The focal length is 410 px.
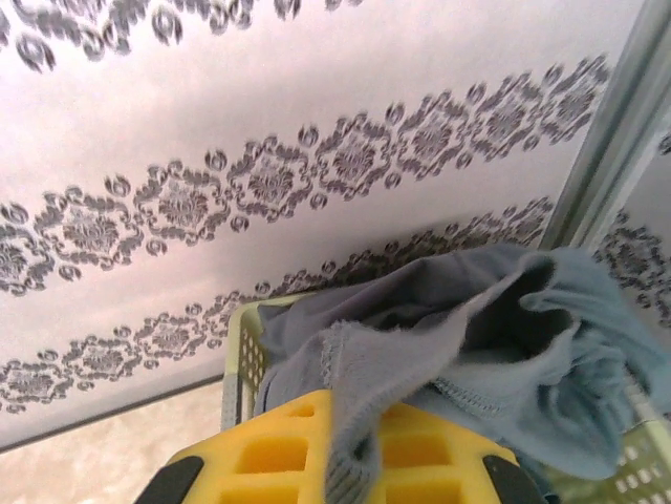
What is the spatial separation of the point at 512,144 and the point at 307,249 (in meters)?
0.18

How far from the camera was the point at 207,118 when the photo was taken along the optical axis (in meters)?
0.23

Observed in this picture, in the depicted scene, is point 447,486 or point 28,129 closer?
point 447,486

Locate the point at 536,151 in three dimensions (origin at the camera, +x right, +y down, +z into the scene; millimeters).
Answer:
(166, -87, 339)

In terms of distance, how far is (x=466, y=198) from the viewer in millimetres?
355

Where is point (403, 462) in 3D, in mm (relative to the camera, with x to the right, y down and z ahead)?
(12, 36, 72)

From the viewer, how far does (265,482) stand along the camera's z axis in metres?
0.06

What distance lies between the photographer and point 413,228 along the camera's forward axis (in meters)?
0.36

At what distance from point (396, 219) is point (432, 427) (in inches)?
11.12

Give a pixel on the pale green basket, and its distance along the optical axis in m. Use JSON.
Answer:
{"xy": [243, 357], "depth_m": 0.322}

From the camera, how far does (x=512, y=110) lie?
0.980 feet

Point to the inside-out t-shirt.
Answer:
(493,336)

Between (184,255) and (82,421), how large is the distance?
22.5 centimetres

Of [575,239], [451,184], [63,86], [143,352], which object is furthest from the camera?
[575,239]

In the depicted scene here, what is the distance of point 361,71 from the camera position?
24.3 cm

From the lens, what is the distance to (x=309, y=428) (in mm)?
73

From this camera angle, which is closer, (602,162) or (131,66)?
(131,66)

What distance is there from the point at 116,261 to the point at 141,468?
198 mm

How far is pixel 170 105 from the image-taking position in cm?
22.2
